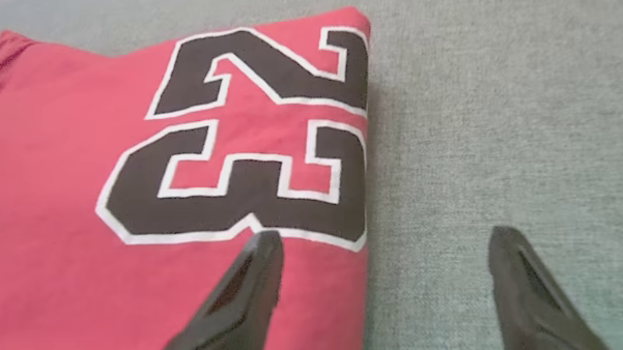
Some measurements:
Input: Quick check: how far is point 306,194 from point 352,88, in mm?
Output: about 46 millimeters
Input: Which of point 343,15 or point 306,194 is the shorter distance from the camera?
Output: point 306,194
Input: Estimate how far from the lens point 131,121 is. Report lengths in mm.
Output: about 175 millimeters
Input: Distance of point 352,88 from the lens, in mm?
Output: about 170 millimeters
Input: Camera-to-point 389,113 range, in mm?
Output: about 192 millimeters
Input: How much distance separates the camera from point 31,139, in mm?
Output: about 186 millimeters
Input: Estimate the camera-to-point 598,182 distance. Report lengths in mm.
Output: about 147 millimeters
